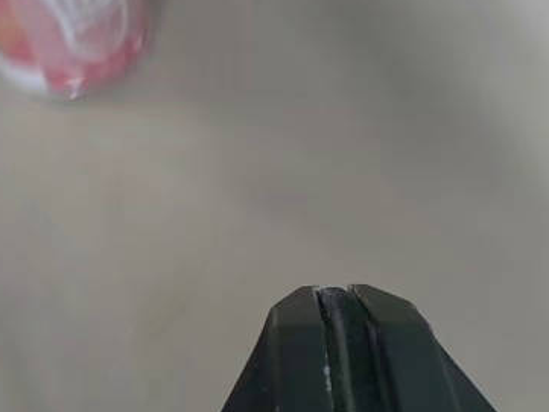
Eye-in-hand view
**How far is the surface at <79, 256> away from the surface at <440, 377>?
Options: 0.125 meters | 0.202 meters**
0.125 meters

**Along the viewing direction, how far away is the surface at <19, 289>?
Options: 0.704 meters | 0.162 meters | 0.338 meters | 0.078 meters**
0.162 meters

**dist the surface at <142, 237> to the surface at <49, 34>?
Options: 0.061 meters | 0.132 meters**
0.061 meters

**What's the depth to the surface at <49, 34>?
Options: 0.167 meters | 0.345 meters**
0.167 meters

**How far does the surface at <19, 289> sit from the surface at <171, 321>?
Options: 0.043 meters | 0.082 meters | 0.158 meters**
0.043 meters

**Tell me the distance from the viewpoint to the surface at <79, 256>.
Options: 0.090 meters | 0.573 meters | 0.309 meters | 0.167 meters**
0.167 meters

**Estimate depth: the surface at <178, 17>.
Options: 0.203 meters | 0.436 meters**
0.203 meters

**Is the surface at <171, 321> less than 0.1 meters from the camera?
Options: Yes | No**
No

